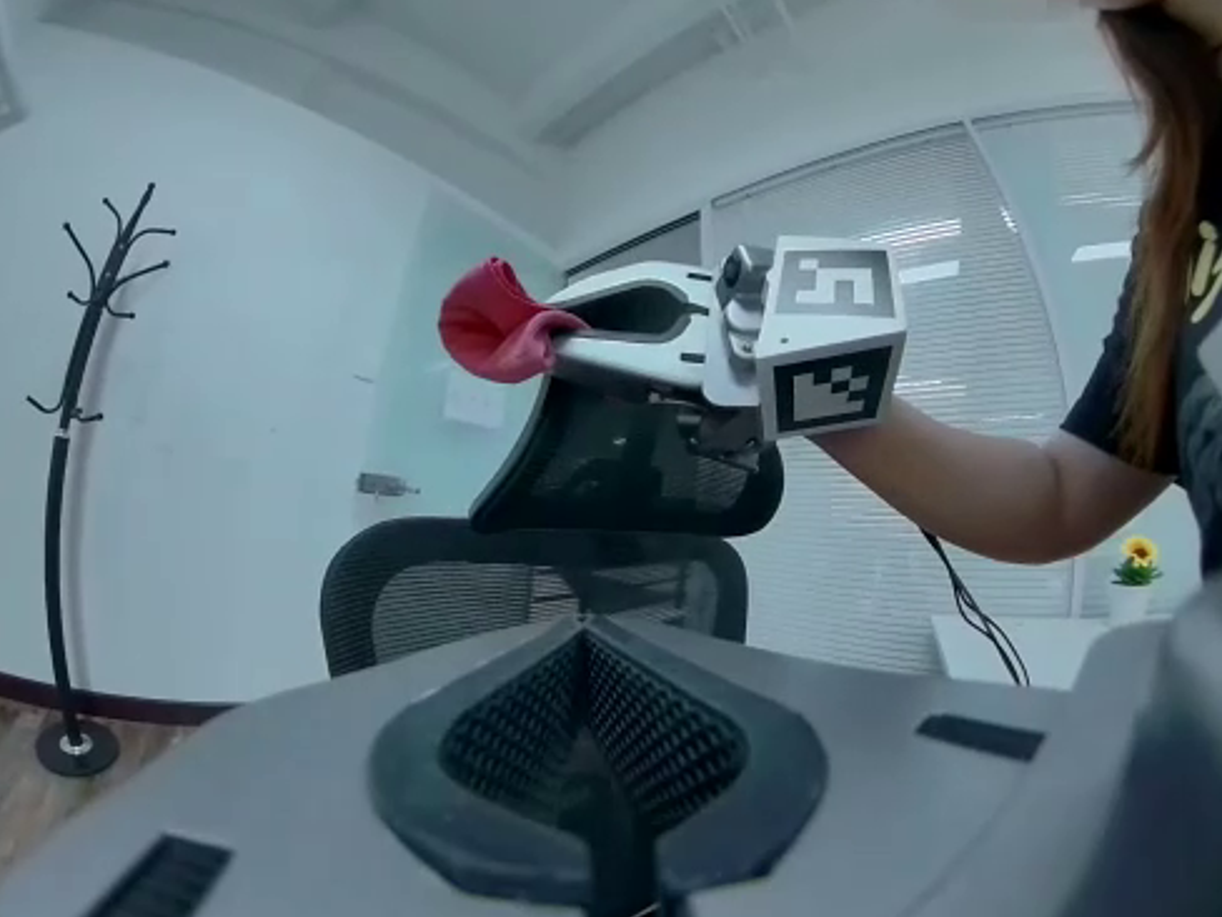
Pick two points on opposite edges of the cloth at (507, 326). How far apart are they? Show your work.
True span ≈ 5.3 cm
Opposite edges: (471, 375), (532, 295)
Apparent span = √((532 - 471)² + (375 - 295)²) = 101 px
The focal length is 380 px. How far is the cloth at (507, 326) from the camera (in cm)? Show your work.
Distance from the camera = focal length × true span / apparent span = 380 × 5.3 / 101 = 19.9 cm
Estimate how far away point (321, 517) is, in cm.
122.9
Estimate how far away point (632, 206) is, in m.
1.830
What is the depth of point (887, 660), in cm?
77.3
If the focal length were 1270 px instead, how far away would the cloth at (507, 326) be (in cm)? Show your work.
Distance from the camera = focal length × true span / apparent span = 1270 × 5.3 / 101 = 66.6 cm
